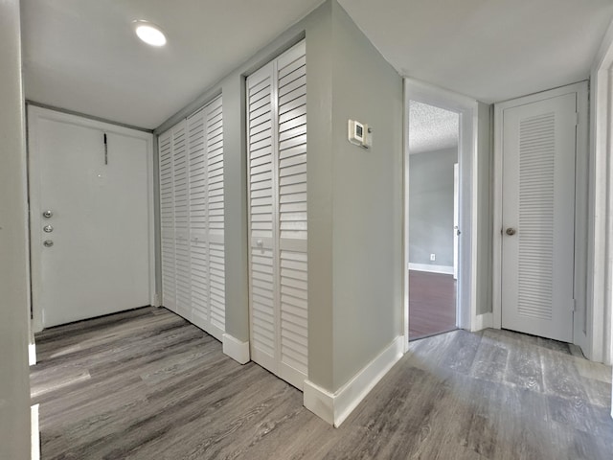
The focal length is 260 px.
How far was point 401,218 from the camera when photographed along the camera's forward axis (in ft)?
6.40

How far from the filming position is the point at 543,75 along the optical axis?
6.13 feet

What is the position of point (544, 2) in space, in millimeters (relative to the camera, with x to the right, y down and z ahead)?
(1130, -1080, 1242)

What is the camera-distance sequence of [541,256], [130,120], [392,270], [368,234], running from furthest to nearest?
[130,120] > [541,256] > [392,270] > [368,234]

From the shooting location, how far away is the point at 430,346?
2.04m

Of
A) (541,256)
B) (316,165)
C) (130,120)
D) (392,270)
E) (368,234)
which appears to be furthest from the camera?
(130,120)

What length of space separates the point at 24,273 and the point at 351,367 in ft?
4.43

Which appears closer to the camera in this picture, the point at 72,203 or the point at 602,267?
the point at 602,267

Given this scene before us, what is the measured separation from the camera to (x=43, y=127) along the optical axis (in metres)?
2.37

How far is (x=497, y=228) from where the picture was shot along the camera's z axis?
2352mm

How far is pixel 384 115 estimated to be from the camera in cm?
170

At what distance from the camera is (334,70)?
1.25m

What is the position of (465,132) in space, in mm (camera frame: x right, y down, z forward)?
(1398, -857, 2309)

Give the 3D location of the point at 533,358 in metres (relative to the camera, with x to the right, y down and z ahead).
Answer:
(1.60, 0.91, 1.84)

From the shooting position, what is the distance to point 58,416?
4.41 ft

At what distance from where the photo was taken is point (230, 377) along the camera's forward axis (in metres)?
1.67

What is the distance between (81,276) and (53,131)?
4.54 feet

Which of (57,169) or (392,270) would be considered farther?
(57,169)

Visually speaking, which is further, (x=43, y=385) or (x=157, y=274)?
(x=157, y=274)

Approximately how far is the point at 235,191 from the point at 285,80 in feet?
2.56

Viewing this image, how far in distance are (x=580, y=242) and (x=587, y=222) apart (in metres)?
0.16

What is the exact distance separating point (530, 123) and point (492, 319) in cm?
172

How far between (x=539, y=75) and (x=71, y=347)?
4.07m
